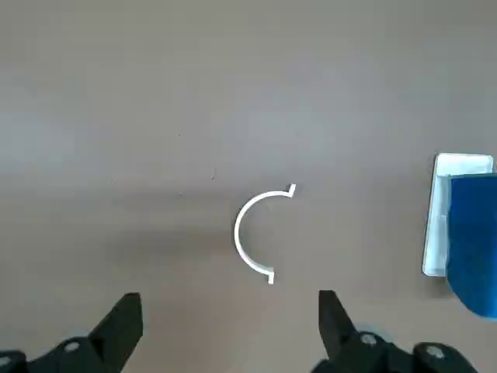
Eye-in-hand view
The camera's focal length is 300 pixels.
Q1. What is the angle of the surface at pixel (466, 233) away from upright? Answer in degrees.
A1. 7

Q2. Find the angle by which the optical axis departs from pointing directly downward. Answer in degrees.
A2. 5

